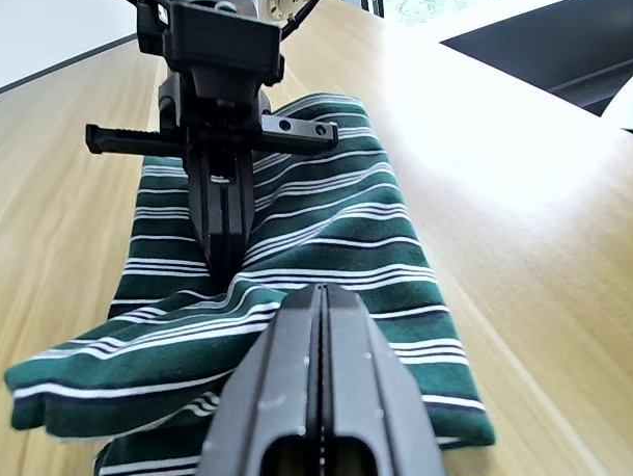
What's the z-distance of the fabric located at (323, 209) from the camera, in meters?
about 0.179 m
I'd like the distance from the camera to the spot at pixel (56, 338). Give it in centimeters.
about 16.4 cm
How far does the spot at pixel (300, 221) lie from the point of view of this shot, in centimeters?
about 17.5 cm
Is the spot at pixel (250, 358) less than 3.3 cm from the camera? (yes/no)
no
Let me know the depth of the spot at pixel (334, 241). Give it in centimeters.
about 13.4 cm
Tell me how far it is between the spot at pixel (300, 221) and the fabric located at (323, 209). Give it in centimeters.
about 1.5 cm
